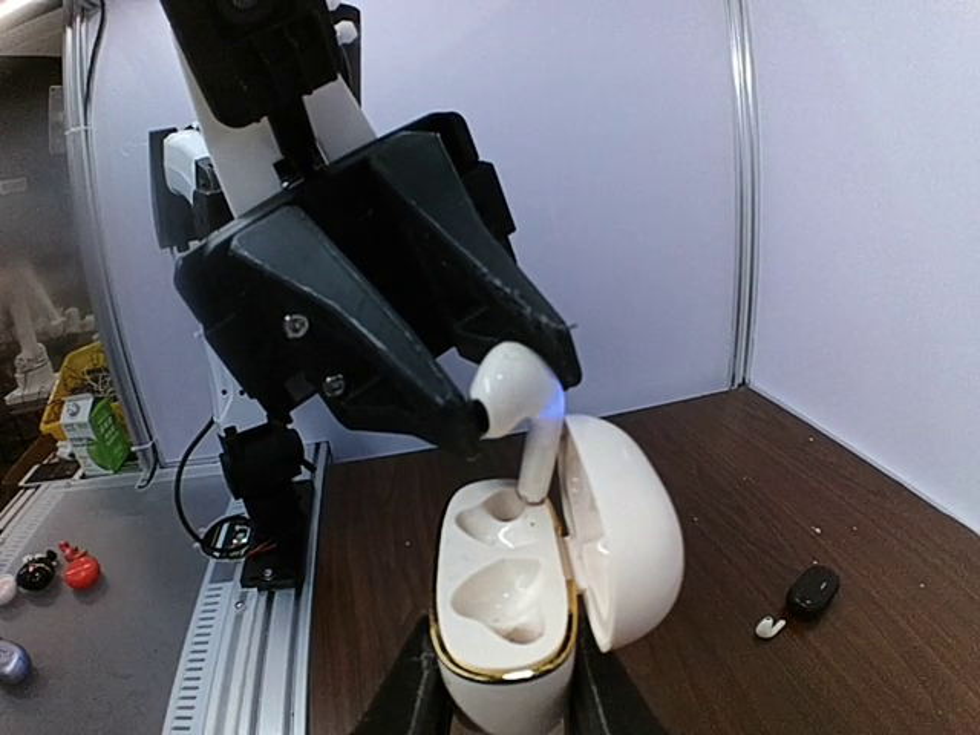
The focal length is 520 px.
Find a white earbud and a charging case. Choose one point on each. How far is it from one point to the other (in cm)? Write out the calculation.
White earbud: at (515, 383), depth ≈ 8.9 cm
Charging case: at (512, 574), depth ≈ 8.1 cm
Offset across the image ≈ 3.1 cm
Depth offset = 8.9 − 8.1 = 0.8 cm
Straight-line distance = √(offset across the image² + depth offset²) = √(3.1² + 0.8²) = 3.2 cm
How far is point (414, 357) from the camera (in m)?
0.091
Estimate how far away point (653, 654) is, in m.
0.369
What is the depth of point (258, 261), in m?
0.108
